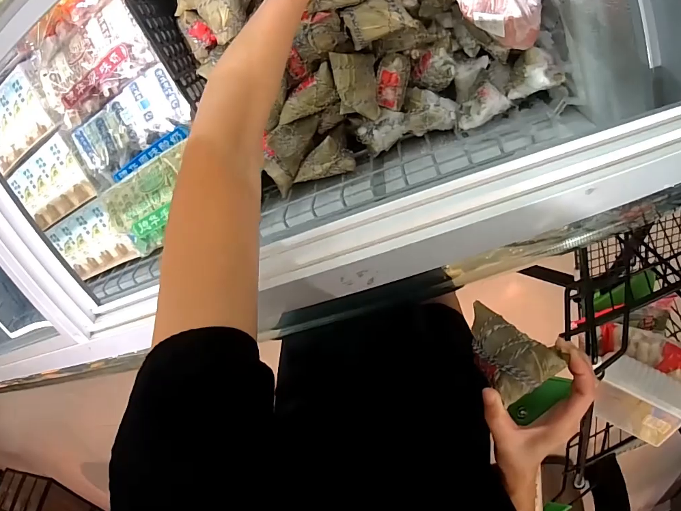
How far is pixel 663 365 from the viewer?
0.479 meters

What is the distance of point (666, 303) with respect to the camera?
1.689 feet

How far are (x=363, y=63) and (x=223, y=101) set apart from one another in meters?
0.322

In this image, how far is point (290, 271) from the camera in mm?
350

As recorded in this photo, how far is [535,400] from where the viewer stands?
368 mm

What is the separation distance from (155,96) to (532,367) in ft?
1.960

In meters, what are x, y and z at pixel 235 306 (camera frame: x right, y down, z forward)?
(-0.059, 0.029, 0.231)

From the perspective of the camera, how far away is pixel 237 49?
11.35 inches

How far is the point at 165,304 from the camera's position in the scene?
0.739 feet

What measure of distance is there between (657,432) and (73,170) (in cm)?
110.1

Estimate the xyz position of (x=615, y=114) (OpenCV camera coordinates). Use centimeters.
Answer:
(32.0, -16.1, 39.2)

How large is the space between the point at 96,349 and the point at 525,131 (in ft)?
2.009

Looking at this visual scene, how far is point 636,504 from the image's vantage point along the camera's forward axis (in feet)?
12.256

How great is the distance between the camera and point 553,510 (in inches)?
24.87

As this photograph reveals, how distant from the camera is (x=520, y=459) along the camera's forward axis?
12.48 inches

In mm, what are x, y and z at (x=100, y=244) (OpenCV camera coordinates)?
(-475, -18, 735)
